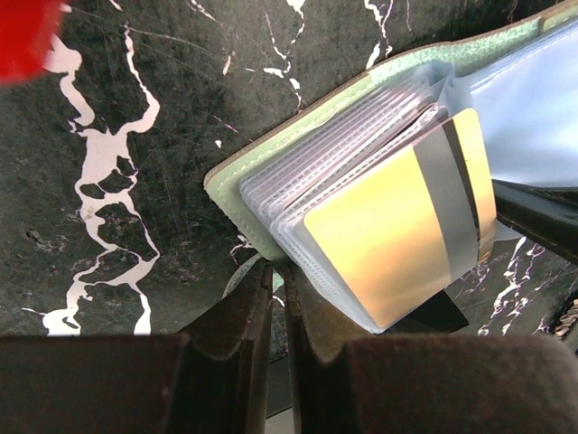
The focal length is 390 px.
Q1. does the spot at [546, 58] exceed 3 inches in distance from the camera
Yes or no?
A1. yes

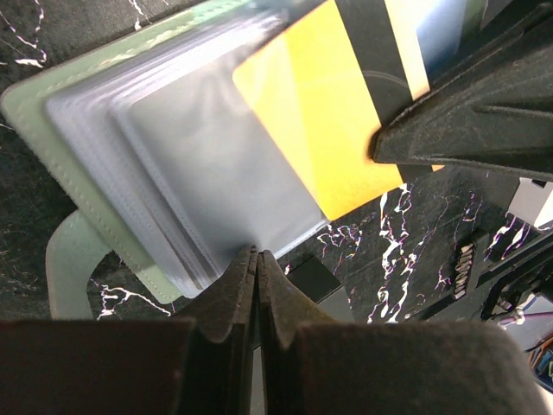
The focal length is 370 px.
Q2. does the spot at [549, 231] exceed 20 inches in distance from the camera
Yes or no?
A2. no

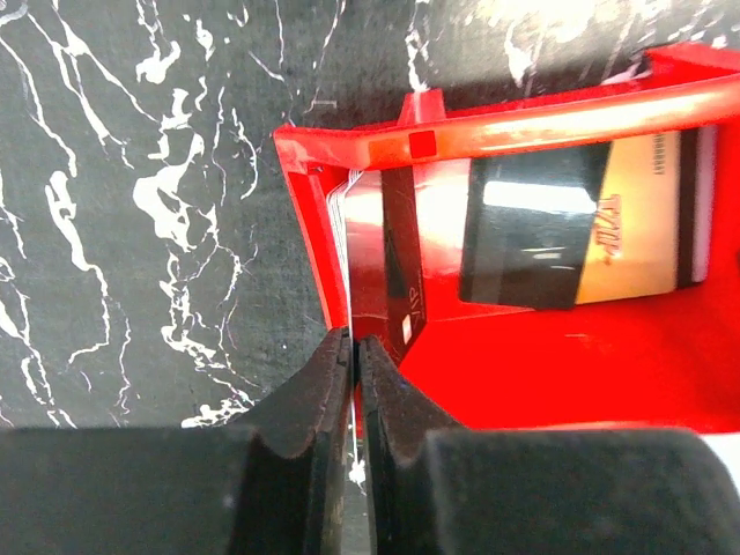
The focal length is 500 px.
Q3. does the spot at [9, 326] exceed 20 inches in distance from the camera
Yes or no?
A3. no

